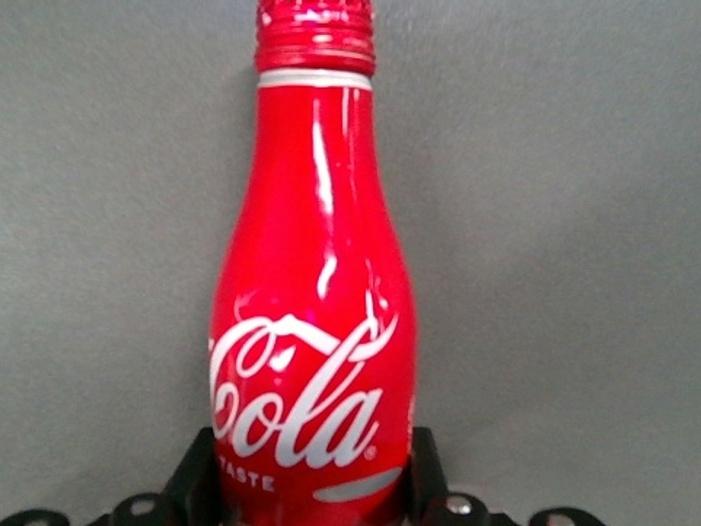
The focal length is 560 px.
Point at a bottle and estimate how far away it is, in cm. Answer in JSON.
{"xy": [312, 324], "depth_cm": 11.2}
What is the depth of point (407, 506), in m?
0.14
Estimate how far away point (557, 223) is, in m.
0.17
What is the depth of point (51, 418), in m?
0.16
